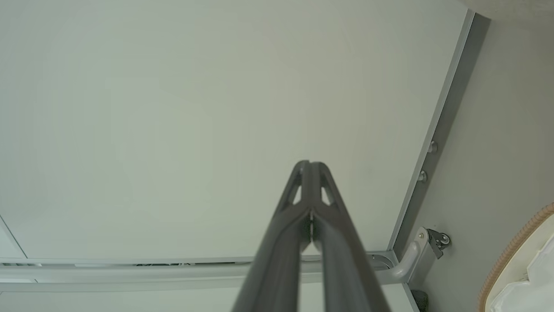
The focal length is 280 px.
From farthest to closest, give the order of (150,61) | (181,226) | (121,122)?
(181,226) → (121,122) → (150,61)

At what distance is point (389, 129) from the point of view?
26.79 inches

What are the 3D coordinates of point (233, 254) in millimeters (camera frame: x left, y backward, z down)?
(135, -892, 312)

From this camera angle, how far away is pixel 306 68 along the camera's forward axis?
599 mm

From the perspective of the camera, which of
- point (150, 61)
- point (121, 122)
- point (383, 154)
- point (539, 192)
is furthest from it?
point (383, 154)

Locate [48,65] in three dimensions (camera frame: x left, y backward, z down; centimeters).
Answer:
(45.8, -56.8, -18.3)

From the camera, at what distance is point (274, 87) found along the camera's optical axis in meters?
0.621

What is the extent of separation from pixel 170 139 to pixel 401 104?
1.847 ft

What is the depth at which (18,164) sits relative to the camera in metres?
0.679

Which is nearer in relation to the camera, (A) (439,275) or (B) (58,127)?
(B) (58,127)

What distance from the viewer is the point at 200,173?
2.394ft

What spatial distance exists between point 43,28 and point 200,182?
0.449m

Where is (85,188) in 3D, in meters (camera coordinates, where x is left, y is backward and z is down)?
(0.485, -0.733, 0.082)

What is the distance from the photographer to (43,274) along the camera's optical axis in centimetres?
78.0

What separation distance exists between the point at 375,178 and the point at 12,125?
883mm

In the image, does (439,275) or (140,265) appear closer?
(439,275)

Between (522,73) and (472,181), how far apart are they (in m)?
0.265

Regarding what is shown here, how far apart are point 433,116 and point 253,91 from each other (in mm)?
454

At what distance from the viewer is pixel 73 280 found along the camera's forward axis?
78.4 cm

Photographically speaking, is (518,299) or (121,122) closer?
(518,299)

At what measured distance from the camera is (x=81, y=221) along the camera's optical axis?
79.3 centimetres

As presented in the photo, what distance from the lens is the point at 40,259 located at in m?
0.863

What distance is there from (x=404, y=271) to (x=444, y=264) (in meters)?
0.108
